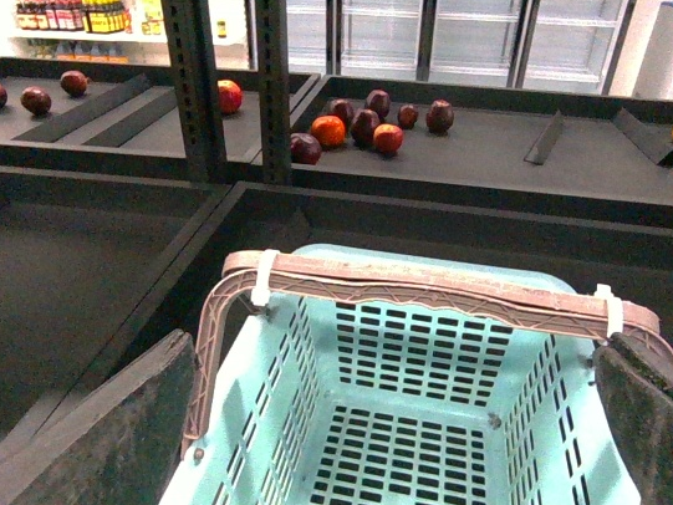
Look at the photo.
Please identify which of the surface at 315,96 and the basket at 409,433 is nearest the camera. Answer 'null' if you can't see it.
The basket at 409,433.
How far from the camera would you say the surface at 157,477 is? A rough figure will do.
9 centimetres.
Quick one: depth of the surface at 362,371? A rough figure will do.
58 centimetres.
